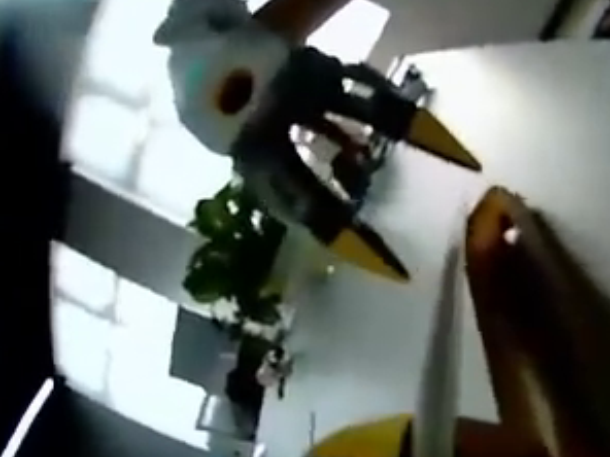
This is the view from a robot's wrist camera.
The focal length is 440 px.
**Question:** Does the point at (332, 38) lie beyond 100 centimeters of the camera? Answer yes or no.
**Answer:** Yes

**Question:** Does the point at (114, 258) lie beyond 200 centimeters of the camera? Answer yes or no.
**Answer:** Yes

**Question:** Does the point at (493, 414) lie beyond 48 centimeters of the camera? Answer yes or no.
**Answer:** No

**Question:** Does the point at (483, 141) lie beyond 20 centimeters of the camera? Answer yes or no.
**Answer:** Yes

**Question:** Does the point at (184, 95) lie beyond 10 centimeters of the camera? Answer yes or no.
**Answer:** Yes

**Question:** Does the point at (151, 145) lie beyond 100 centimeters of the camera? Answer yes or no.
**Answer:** Yes

